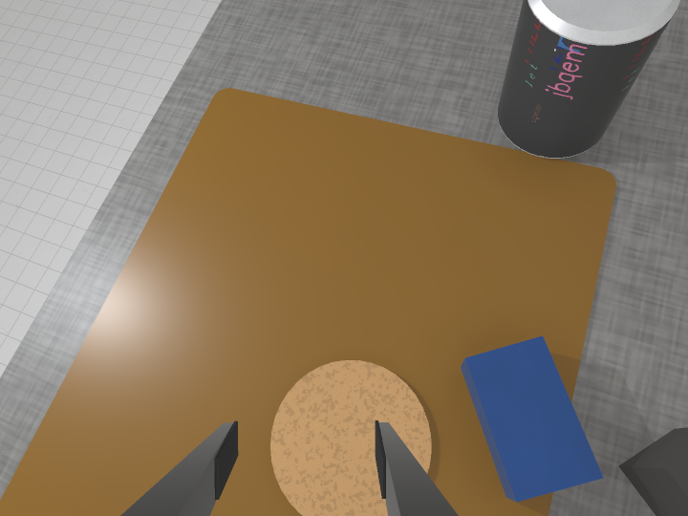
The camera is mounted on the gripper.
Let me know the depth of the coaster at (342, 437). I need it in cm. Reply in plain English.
29.0 centimetres, roughly.
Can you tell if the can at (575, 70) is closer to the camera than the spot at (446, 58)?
yes
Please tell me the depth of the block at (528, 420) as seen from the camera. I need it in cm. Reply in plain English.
25.5 centimetres from the camera.
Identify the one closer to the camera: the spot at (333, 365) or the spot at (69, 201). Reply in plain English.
The spot at (333, 365).
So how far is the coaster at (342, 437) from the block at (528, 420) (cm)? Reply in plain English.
Estimated: 10.4 centimetres.
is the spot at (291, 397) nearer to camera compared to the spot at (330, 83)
yes
